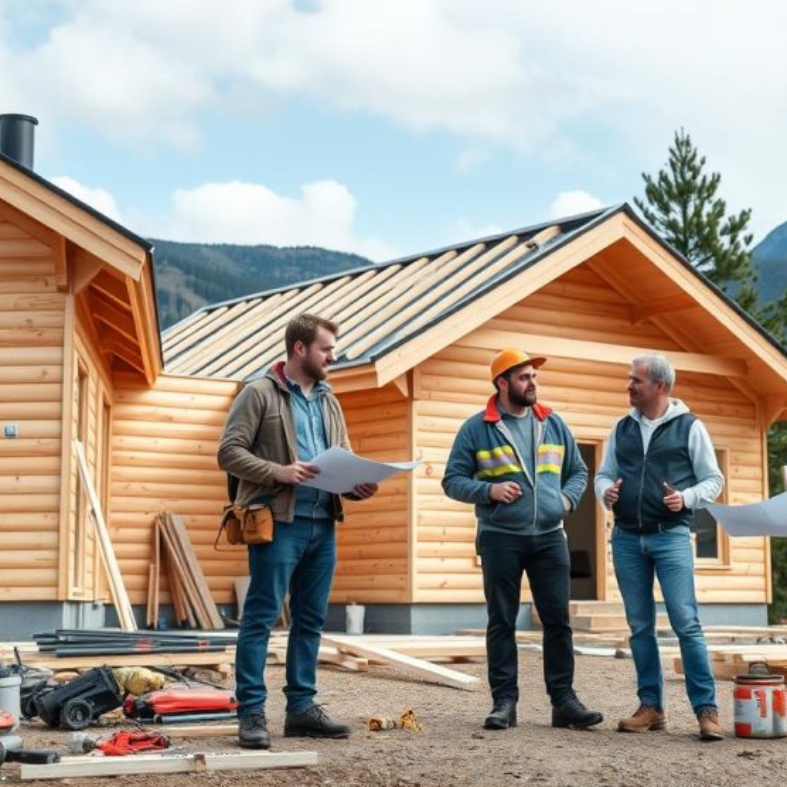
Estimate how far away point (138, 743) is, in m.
5.652
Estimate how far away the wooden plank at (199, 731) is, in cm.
656.8
